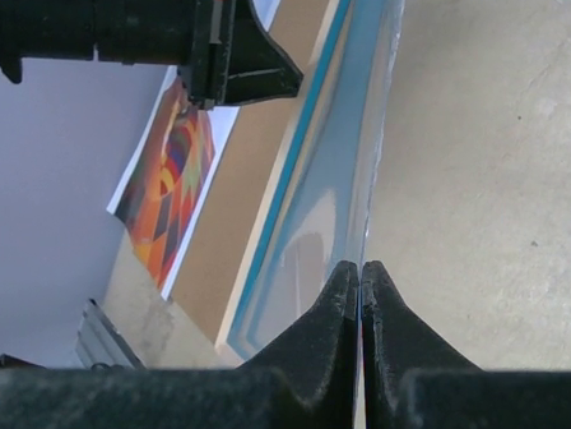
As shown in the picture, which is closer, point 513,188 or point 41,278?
point 513,188

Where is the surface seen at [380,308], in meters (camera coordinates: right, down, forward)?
(0.018, 0.018, 0.104)

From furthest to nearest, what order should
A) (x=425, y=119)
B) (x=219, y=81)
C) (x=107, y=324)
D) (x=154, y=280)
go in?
(x=107, y=324) → (x=154, y=280) → (x=219, y=81) → (x=425, y=119)

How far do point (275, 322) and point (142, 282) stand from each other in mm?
306

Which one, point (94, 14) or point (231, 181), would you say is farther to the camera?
point (231, 181)

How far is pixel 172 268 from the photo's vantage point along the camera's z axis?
1.950 ft

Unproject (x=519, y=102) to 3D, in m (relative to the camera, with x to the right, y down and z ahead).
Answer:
(0.122, -0.058, 0.274)

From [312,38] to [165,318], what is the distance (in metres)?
0.318

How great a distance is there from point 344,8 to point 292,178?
0.458ft

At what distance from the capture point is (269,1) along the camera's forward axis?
22.04 inches

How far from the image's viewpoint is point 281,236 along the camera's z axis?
1.397 ft

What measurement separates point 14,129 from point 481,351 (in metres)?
0.683

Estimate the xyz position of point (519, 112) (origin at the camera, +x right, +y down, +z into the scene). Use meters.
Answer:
(0.121, -0.053, 0.273)

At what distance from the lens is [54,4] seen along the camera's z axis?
0.328 metres

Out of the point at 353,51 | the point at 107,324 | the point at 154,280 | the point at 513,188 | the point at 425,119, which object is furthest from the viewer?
the point at 107,324

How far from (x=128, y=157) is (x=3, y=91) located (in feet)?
0.557

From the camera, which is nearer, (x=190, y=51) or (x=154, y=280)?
(x=190, y=51)

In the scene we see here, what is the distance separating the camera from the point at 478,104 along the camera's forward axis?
0.977ft

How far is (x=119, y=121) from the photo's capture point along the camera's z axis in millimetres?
814

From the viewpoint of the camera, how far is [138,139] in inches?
32.72

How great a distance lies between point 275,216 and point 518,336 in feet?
0.740

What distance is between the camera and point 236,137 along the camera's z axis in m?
0.546

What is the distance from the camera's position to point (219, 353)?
443 mm
